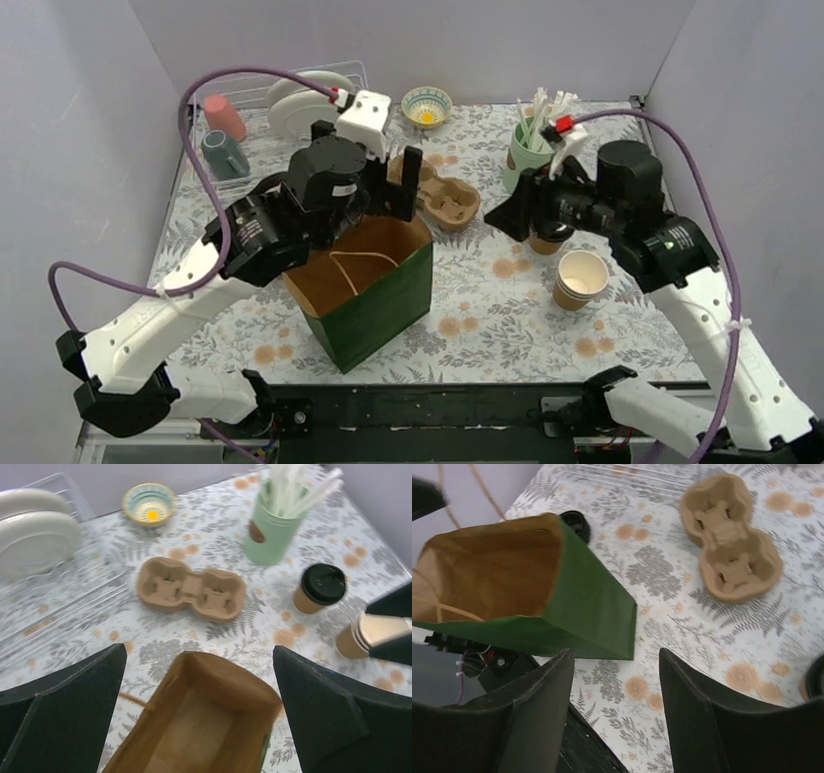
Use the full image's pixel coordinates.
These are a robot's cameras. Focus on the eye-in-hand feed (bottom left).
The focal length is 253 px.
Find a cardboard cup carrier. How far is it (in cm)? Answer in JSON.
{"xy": [191, 589], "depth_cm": 50.0}
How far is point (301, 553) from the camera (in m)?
0.621
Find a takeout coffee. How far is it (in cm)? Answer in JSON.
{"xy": [321, 588], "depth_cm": 46.7}
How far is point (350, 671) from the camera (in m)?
0.520
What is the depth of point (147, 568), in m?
0.509
